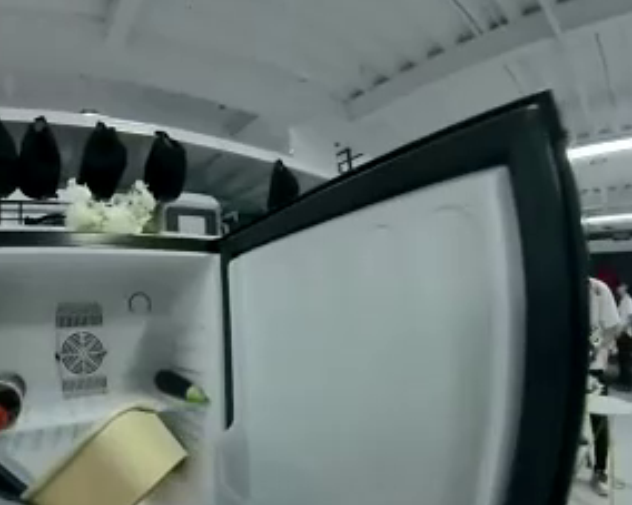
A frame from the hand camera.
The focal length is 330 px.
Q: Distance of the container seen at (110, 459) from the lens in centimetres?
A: 12.2
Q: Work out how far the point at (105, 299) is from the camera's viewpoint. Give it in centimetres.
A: 54.4
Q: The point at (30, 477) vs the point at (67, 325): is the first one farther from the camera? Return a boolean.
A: False
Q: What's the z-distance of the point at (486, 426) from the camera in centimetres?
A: 20.1
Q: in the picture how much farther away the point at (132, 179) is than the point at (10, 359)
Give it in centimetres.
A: 79.1
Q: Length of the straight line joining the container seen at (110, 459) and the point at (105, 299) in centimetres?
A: 51.4
